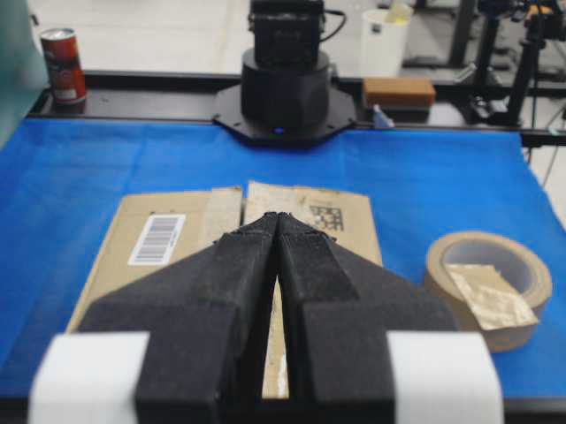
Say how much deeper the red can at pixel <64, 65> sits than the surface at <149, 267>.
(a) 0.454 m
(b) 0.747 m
a
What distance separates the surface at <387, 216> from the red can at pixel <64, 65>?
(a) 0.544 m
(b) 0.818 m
a
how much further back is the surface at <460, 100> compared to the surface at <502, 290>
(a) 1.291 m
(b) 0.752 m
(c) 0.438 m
c
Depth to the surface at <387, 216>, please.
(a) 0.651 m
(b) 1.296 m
a
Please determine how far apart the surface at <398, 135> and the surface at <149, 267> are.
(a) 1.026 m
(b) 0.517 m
b
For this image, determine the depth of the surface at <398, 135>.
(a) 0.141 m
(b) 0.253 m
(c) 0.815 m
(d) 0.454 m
c
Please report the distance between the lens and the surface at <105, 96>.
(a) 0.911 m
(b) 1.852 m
a
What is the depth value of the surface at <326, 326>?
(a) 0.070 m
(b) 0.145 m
a
